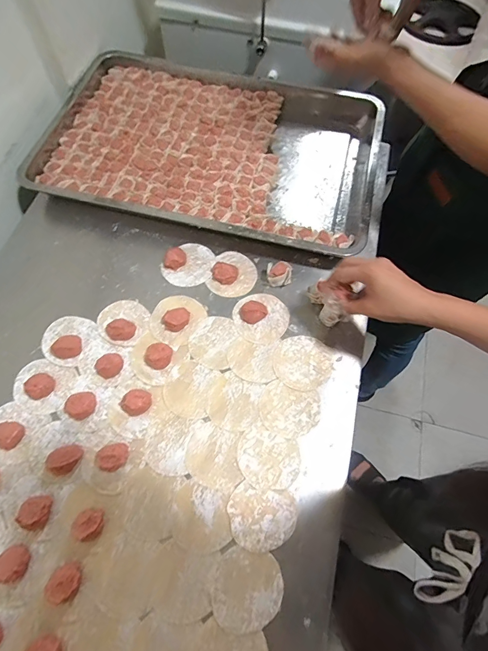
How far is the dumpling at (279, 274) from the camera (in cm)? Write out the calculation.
Edges: (279, 261), (279, 287)
True size ~ 4.0 cm
Size in the image = 287 - 261 = 26 px
Focal length ~ 360 px
Distance from the camera = focal length * true size / size in the image = 360 * 4.0 / 26 = 55.4 cm
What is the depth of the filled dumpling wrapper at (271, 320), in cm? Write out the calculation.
Edges: (232, 318), (290, 318)
True size ~ 8.8 cm
Size in the image = 290 - 232 = 58 px
Distance from the camera = focal length * true size / size in the image = 360 * 8.8 / 58 = 54.6 cm
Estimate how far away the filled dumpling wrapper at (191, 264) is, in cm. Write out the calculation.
Edges: (160, 265), (213, 265)
True size ~ 8.6 cm
Size in the image = 213 - 160 = 53 px
Distance from the camera = focal length * true size / size in the image = 360 * 8.6 / 53 = 58.4 cm
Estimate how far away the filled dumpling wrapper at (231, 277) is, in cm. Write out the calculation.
Edges: (206, 280), (257, 280)
True size ~ 8.2 cm
Size in the image = 257 - 206 = 51 px
Distance from the camera = focal length * true size / size in the image = 360 * 8.2 / 51 = 57.9 cm
